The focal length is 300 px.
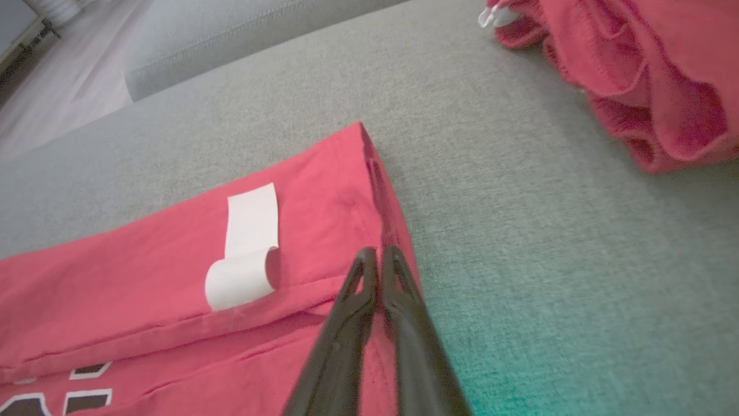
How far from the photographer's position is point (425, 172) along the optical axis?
0.15 m

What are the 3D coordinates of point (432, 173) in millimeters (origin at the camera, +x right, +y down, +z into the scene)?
(31, -17, 148)

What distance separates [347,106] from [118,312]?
162 mm

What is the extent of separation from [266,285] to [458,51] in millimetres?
186

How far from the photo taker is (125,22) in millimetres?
1900

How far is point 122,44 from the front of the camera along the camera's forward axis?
1.66 m

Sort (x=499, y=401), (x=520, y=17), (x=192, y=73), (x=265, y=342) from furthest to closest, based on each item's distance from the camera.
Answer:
(x=192, y=73) > (x=520, y=17) > (x=265, y=342) > (x=499, y=401)

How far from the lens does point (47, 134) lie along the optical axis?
1303 millimetres

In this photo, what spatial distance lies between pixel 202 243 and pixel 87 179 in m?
0.17

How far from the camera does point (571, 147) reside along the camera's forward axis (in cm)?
13.8

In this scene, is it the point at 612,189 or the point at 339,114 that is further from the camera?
the point at 339,114

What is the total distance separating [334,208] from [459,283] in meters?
0.06

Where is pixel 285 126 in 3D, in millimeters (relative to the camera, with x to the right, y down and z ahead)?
(-54, -52, 195)

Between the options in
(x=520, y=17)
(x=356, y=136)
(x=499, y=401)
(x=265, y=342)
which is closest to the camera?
(x=499, y=401)

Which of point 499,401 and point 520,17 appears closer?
point 499,401

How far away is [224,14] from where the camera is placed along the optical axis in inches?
17.63

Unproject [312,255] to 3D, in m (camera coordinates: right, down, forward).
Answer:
(-0.023, 0.019, 0.120)

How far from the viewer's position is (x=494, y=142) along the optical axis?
0.491 feet

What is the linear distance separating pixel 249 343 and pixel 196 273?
0.04 metres

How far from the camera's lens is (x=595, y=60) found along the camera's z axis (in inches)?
4.63

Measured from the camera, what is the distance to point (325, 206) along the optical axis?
13.1 cm

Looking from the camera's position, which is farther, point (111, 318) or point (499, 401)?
point (111, 318)

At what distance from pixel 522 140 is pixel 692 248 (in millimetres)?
80
